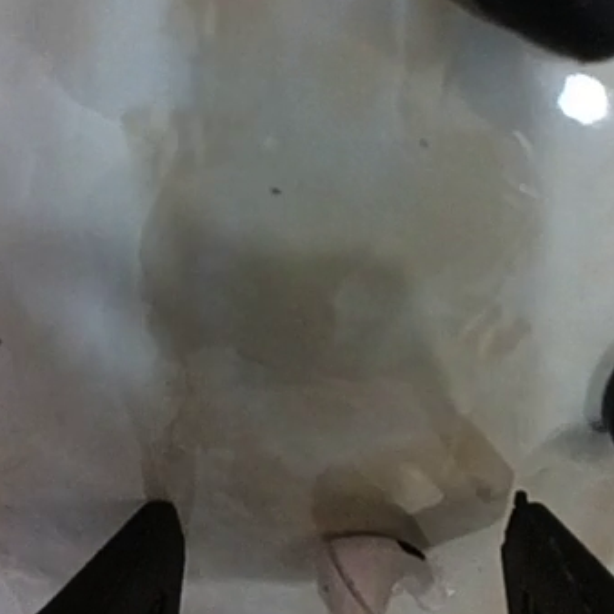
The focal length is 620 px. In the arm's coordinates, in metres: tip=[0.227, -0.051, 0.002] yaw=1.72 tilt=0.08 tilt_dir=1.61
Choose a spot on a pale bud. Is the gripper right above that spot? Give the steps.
Pale bud: at (364, 576)
Where the gripper would land: (342, 539)
Gap right in the image ≈ 0.003 m
Gap up in the image ≈ -0.003 m
Image right, in the arm's axes = (cos(yaw), sin(yaw)) = (cos(1.72), sin(1.72)) = (-0.149, 0.989)
Image up, in the arm's axes = (-sin(yaw), cos(yaw)) = (-0.989, -0.149)
Move = gap right × image right + gap up × image up = 0.003 × (-0.149, 0.989) + (-0.003) × (-0.989, -0.149) = (0.003, 0.003) m
Goal = tip + move = (0.227, -0.051) + (0.003, 0.003) = (0.230, -0.048) m
Length of the move = √(0.003² + 0.003²) = 0.004 m
Lined up (within 0.02 m)? 0.004 < 0.02, so yes
